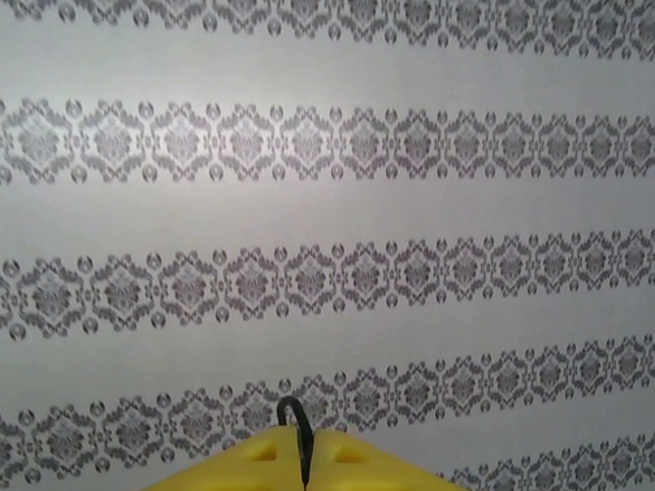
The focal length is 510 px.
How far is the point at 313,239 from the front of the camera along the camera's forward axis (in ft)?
1.675

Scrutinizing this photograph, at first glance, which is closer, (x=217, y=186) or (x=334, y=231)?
(x=217, y=186)

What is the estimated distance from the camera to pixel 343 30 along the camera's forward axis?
0.506 m

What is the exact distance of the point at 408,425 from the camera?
22.10 inches

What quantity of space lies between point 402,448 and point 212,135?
38.6cm

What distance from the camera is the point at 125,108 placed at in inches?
17.52

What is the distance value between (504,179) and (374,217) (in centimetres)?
16.0

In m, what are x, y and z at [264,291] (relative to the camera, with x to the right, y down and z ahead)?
(-0.062, 0.045, 0.498)

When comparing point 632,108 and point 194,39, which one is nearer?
point 194,39

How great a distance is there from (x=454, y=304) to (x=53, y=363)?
0.407 meters

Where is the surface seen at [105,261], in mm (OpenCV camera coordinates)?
(-199, 15, 448)

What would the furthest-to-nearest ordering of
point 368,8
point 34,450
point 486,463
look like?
point 486,463
point 368,8
point 34,450

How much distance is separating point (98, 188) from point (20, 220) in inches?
2.73

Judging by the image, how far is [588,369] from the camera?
636mm

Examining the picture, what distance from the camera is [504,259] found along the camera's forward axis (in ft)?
1.919

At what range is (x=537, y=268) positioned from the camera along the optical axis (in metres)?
0.600

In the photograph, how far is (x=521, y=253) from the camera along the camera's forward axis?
592mm

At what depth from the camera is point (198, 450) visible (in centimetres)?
48.6

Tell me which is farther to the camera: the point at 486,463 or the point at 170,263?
the point at 486,463

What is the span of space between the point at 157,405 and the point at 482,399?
36.2 centimetres

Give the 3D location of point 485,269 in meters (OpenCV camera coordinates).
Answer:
(0.175, 0.027, 0.578)

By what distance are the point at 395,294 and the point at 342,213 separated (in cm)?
10.5

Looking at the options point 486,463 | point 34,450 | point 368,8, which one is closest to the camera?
point 34,450
